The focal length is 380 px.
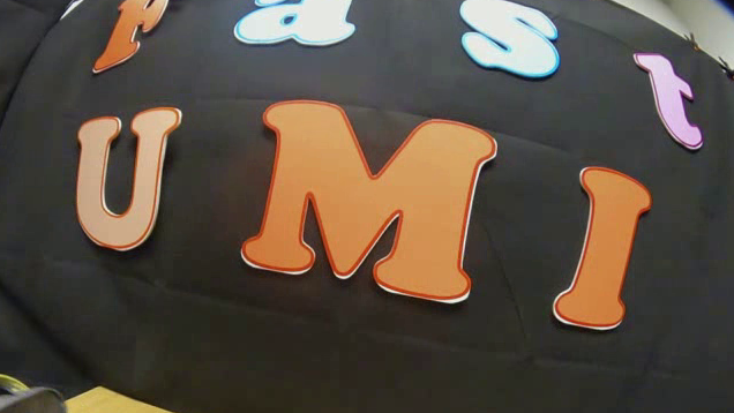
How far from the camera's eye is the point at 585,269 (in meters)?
0.543

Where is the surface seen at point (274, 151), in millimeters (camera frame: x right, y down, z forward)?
(-139, -104, 590)

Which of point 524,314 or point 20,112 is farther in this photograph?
point 20,112

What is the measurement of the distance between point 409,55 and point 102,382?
0.919 metres

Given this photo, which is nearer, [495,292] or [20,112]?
[495,292]

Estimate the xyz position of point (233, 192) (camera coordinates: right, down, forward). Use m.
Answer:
(-0.207, -0.034, 0.586)

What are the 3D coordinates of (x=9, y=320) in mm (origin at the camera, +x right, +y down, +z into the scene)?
(-789, 209, 535)

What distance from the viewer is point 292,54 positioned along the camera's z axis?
615mm

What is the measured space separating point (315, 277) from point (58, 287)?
0.556 metres

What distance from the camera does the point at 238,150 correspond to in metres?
0.597

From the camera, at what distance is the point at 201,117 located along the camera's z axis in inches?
24.08

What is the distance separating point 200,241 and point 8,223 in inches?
21.83

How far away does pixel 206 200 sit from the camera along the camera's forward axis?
589 millimetres

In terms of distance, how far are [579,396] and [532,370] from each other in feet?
0.420

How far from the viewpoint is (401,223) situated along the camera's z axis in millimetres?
559

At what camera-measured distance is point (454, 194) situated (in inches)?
22.11

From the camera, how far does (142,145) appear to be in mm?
593

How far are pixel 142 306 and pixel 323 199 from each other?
389mm

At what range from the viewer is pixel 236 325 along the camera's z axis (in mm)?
560

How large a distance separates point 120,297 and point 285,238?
34.6 centimetres
